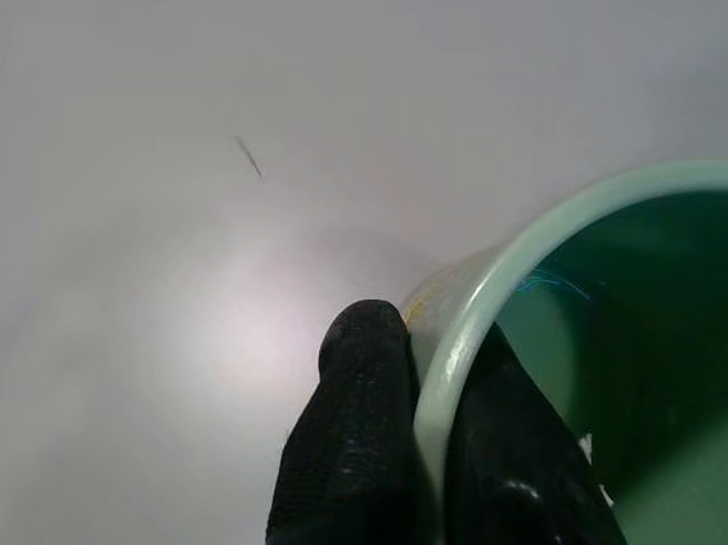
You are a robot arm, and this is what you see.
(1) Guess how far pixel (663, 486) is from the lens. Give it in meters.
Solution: Around 0.116 m.
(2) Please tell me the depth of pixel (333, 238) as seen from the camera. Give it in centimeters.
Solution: Around 24.2 cm.
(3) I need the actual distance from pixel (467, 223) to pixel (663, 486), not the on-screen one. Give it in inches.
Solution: Around 5.5 in.
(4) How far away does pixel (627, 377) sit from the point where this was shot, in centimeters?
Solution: Around 13.2 cm.
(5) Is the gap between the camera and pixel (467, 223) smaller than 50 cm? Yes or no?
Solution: Yes.
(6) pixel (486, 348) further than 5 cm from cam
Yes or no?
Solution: Yes.
